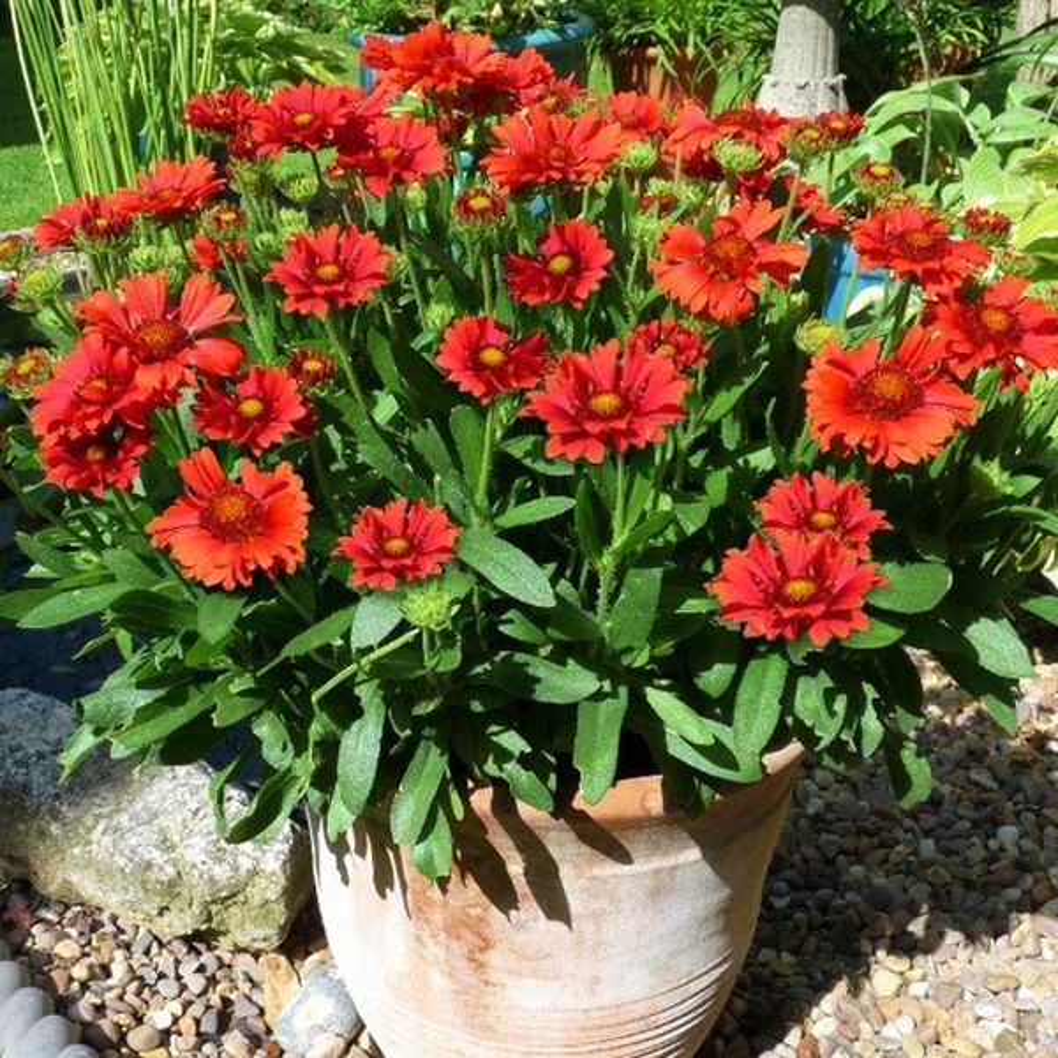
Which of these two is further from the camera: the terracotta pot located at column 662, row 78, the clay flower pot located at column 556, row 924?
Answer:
terracotta pot
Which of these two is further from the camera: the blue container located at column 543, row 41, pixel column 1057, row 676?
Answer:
blue container located at column 543, row 41
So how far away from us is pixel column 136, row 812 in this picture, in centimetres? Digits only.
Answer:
183.8
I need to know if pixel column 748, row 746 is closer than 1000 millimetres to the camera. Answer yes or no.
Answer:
no
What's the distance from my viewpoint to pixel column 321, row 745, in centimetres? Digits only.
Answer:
148.8
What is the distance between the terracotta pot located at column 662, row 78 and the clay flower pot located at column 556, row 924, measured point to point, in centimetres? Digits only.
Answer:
228.2
